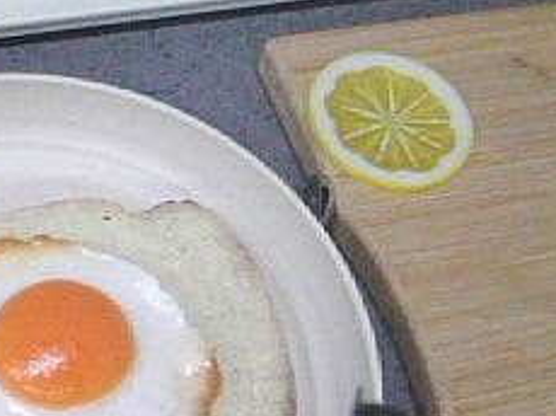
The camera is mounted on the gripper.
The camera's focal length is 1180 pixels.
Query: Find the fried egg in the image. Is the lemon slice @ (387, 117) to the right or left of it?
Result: Right.
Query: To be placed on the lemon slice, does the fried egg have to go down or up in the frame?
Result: Up.
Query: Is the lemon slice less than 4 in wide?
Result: Yes.
